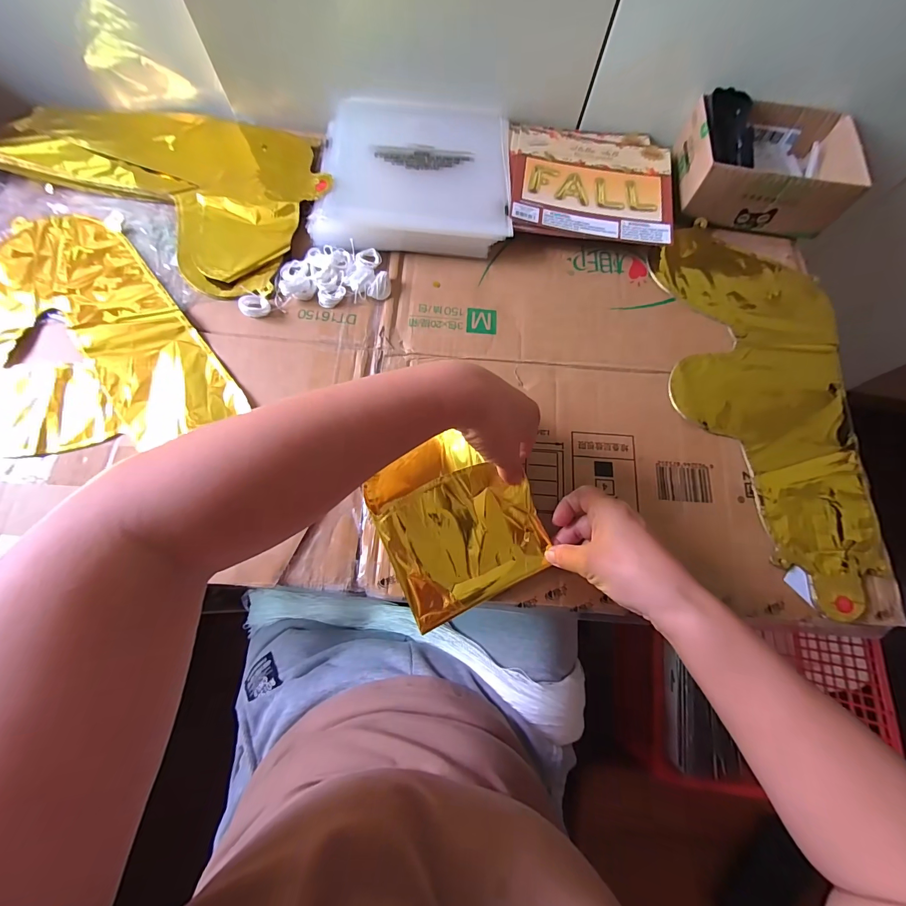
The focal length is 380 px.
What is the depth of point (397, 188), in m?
0.452
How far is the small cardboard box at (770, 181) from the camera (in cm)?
47.8
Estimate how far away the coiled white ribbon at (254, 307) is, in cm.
41.3
